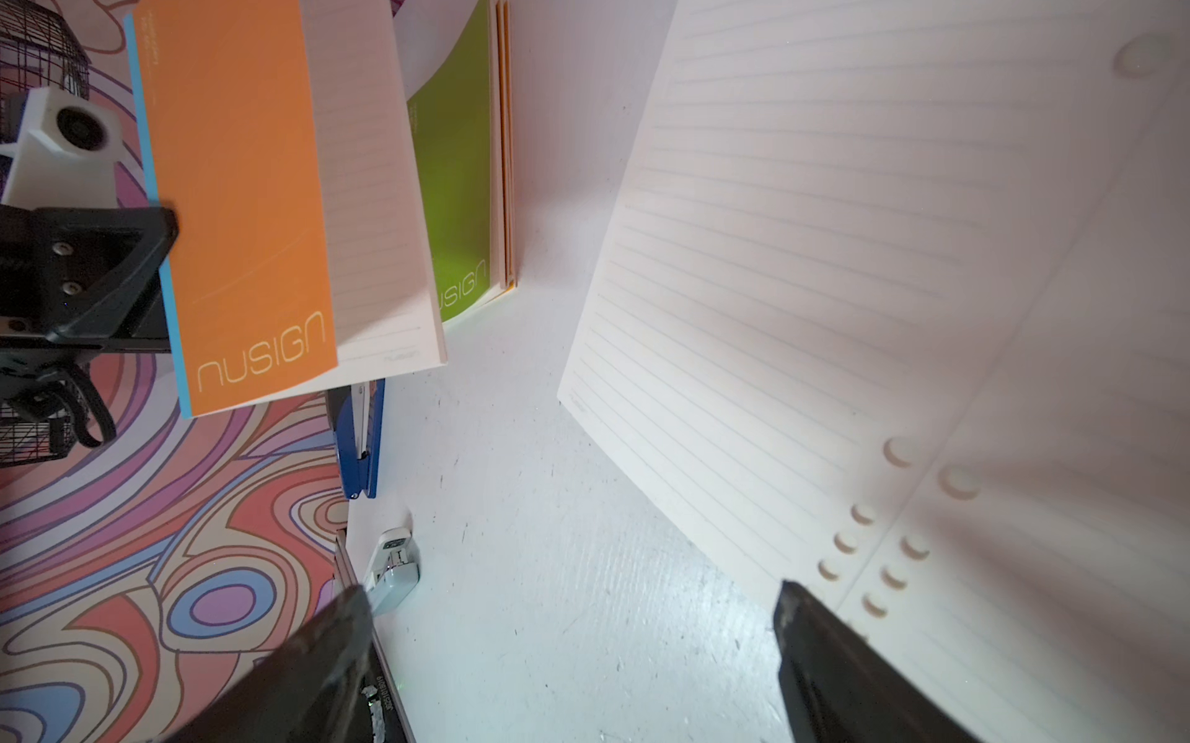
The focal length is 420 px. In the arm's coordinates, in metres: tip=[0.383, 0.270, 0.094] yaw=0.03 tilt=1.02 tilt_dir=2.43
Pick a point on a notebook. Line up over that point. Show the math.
Notebook: at (274, 122)
Spot straight below the gripper: (754, 550)
Error right in the picture: about -0.139 m
Error up in the picture: about 0.166 m
Picture right, in the arm's axes = (cos(yaw), sin(yaw)) = (cos(0.03), sin(0.03)) = (1.000, 0.030)
Picture up, in the arm's axes = (-sin(yaw), cos(yaw)) = (-0.030, 1.000)
Move = error right * picture right + error up * picture up = -0.139 * (1.000, 0.030) + 0.166 * (-0.030, 1.000) = (-0.144, 0.162) m
Goal = tip + move = (0.383, 0.270) + (-0.144, 0.162) = (0.239, 0.432) m
Distance to move = sqrt((-0.144)^2 + 0.162^2) = 0.217 m
Lined up before moving (within 0.02 m)? 0.217 >= 0.02, so no
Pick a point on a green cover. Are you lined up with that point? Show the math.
Green cover: at (460, 83)
Spot straight below the gripper: (754, 550)
Error right in the picture: about -0.215 m
Error up in the picture: about 0.300 m
Picture right, in the arm's axes = (cos(yaw), sin(yaw)) = (cos(0.03), sin(0.03)) = (1.000, 0.030)
Picture up, in the arm's axes = (-sin(yaw), cos(yaw)) = (-0.030, 1.000)
Move = error right * picture right + error up * picture up = -0.215 * (1.000, 0.030) + 0.300 * (-0.030, 1.000) = (-0.224, 0.294) m
Goal = tip + move = (0.383, 0.270) + (-0.224, 0.294) = (0.159, 0.564) m
Distance to move = sqrt((-0.224)^2 + 0.294^2) = 0.370 m
Lined up (within 0.02 m)? 0.370 >= 0.02, so no
